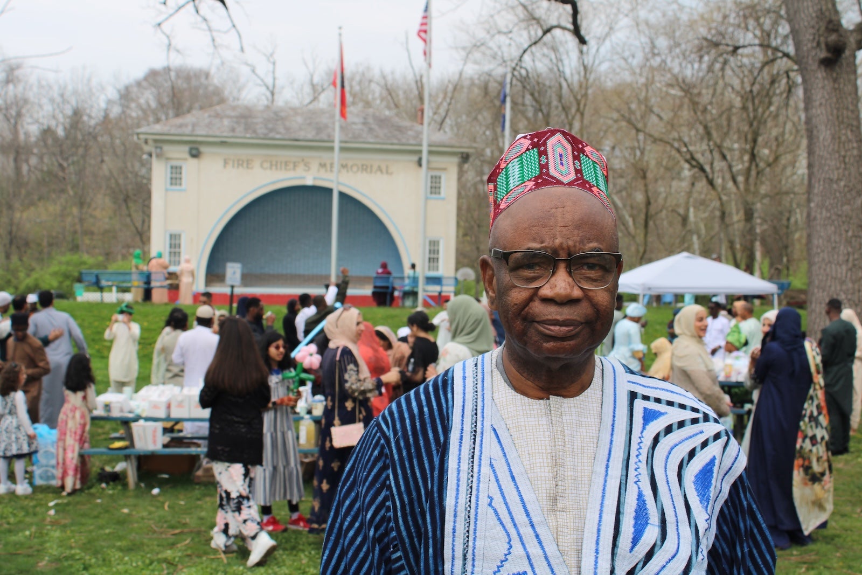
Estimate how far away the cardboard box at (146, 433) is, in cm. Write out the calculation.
Opposite edges: (132, 435), (162, 435)
Real size ≈ 30.9 cm
Apparent size = 162 - 132 = 30 px
Focal length ≈ 770 px
Distance = focal length × real size / apparent size = 770 × 30.9 / 30 = 793.1 cm
